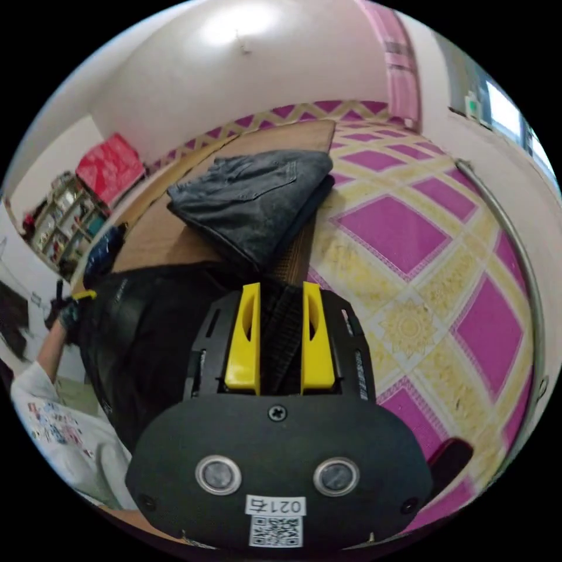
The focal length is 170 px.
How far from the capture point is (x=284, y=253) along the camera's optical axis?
300mm

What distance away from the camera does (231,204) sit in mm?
276

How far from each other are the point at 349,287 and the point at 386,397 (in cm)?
16.6

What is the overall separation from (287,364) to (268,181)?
31.5 centimetres

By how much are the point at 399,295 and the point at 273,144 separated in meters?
1.03

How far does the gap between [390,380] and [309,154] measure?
1.503 ft

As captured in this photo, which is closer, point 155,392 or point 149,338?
point 155,392

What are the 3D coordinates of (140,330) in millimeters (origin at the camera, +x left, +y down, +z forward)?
(315, 100, 282)

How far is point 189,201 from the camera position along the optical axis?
305mm

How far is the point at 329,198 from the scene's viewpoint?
0.36 meters

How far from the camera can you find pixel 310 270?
0.898ft

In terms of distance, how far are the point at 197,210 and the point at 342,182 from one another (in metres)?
0.38

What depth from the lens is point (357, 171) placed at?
16.35 inches

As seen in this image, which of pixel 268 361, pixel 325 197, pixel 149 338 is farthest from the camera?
pixel 325 197

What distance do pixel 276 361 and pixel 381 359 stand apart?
0.14m

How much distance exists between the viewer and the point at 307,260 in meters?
0.28

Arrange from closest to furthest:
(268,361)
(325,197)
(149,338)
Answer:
(268,361)
(149,338)
(325,197)

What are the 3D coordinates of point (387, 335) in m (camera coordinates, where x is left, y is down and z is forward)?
(-0.146, 0.069, 0.195)

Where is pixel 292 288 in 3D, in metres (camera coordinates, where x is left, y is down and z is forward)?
(-0.014, 0.004, 0.225)

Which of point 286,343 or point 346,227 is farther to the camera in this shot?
point 346,227

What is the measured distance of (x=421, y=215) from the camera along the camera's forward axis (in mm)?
278

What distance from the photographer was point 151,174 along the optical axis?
6.412ft
